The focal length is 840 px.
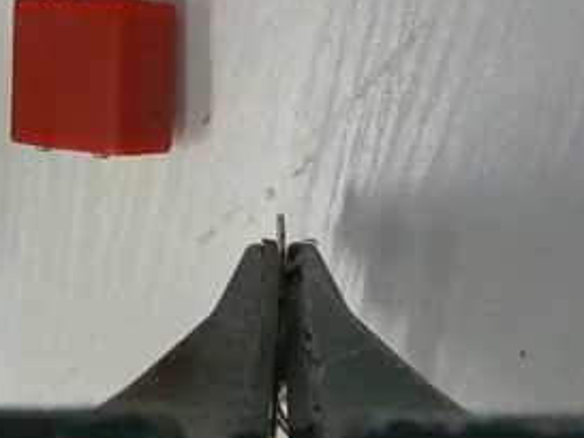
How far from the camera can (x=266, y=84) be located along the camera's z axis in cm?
16.7

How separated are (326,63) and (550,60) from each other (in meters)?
0.04

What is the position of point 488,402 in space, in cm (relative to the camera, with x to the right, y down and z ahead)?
(3.7, 3.5, 16.0)

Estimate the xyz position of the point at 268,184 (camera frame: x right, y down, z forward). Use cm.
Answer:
(-0.5, -0.7, 17.1)

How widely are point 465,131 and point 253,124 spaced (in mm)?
44

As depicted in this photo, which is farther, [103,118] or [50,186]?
[50,186]

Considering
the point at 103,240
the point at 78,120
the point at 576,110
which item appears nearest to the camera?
the point at 576,110

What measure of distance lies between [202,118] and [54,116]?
30mm

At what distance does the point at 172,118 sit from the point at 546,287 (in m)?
0.08

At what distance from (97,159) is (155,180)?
1.6cm

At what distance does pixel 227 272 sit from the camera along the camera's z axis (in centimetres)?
18.0

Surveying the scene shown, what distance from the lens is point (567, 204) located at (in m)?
0.15

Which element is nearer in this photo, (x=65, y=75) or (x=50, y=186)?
(x=65, y=75)

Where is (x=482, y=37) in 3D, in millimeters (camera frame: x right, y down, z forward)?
(34, -32, 146)

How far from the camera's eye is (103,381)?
0.20 m

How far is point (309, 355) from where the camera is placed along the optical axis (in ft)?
0.31

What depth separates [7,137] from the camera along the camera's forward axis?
200mm

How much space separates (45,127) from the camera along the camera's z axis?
169mm

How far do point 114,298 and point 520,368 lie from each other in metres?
0.09

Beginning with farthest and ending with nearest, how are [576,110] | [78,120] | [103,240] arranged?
[103,240] > [78,120] > [576,110]

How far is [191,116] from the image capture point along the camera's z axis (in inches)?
6.92

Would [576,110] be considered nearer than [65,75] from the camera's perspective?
Yes

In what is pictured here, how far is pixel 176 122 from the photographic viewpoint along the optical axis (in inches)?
6.99
